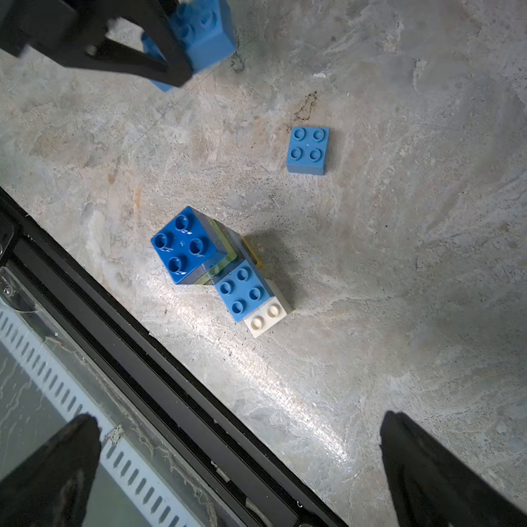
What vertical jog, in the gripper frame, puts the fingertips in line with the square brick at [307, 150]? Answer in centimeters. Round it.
It's 5 cm up.
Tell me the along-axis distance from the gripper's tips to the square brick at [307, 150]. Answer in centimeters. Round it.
Roughly 20 cm ahead of the tips.
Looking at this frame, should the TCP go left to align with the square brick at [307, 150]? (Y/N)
N
